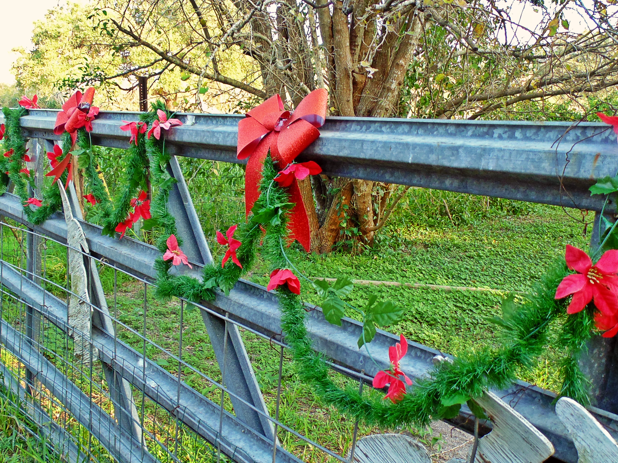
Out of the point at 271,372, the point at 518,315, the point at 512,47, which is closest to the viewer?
the point at 518,315

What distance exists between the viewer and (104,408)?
2930 millimetres

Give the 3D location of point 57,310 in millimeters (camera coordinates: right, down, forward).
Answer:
(-1160, 365, 2674)

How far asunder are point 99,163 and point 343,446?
500 centimetres

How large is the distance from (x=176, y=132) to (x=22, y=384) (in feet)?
6.31

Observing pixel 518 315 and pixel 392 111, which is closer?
pixel 518 315

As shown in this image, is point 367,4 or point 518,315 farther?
point 367,4

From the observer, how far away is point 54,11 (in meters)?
17.9

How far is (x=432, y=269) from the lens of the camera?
20.4ft

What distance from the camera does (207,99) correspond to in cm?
675

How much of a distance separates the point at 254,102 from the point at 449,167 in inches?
238

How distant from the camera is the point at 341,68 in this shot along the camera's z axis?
5.94m

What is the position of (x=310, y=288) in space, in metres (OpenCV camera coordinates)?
(0.01, 0.40, 4.18)

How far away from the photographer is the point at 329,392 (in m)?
1.26

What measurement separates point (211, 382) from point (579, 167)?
1105 mm

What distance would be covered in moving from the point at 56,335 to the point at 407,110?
14.5 ft

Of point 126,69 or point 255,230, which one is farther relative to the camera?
point 126,69

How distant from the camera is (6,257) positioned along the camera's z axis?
537cm

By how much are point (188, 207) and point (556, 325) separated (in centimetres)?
127

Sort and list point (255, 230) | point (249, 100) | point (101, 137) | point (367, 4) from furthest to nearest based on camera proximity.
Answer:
point (249, 100) > point (367, 4) > point (101, 137) > point (255, 230)

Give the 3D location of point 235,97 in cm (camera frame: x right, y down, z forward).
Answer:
(-85, -152, 692)

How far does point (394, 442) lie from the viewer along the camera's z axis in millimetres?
1215

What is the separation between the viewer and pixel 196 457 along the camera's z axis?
2051 millimetres
